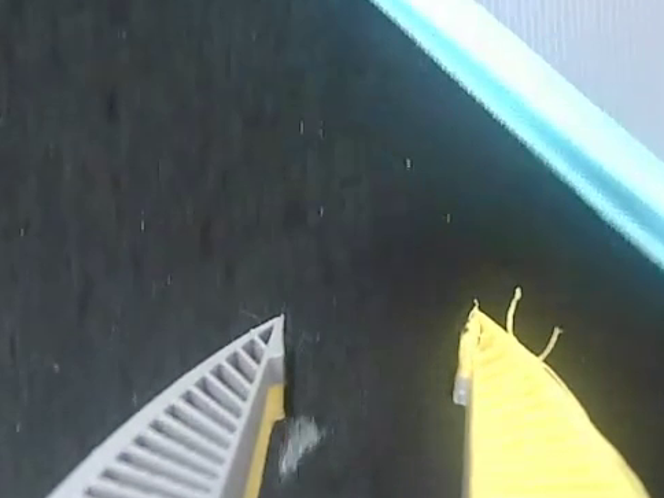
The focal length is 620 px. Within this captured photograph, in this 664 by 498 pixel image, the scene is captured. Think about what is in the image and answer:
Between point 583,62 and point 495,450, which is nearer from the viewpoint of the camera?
point 495,450

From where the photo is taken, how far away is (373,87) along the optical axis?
0.182m

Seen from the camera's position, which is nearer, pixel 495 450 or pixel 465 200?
pixel 495 450

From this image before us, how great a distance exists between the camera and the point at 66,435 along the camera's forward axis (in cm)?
18.3

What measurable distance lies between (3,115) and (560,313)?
0.173 meters

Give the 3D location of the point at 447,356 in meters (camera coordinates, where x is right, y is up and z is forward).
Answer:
(0.033, -0.031, 0.178)

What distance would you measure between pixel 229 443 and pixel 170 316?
0.092 m

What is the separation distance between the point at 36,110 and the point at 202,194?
5.6cm

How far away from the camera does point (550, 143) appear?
0.168 m

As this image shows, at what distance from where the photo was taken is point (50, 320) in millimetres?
184

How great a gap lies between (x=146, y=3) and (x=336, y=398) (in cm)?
12.9

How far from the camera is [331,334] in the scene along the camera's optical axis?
18.0 cm

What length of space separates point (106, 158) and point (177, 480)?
0.122 meters

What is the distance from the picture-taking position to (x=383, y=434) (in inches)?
7.00

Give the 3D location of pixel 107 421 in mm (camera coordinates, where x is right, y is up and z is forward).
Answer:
(-64, -50, 182)

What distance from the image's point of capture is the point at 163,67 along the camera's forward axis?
0.611ft

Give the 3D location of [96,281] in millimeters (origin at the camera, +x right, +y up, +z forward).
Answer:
(-68, -10, 184)

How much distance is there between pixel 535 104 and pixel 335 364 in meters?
0.089

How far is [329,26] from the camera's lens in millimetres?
183

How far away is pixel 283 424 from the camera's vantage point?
0.179 meters
